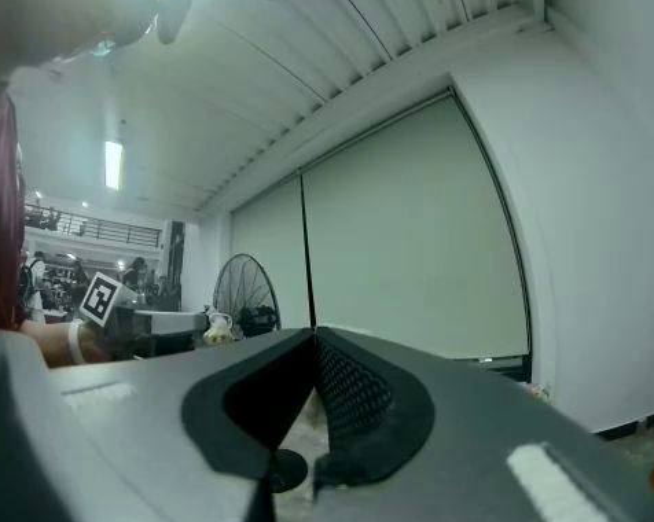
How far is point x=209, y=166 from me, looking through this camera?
Point x=209, y=166 sits about 94.4 inches away.
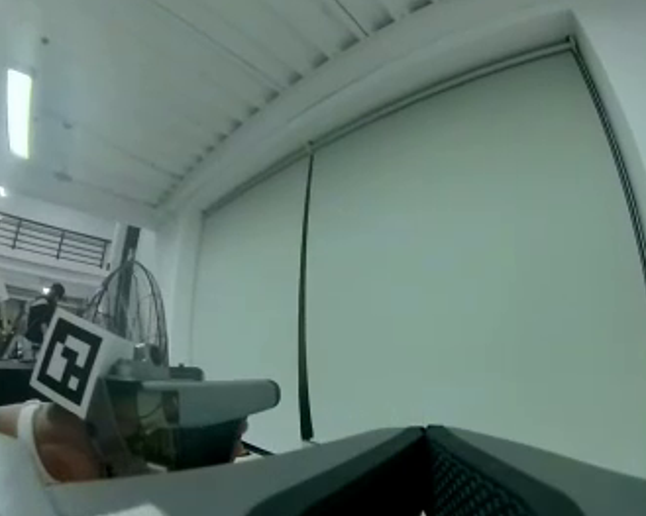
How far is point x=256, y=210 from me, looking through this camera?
Point x=256, y=210 sits about 97.5 inches away.
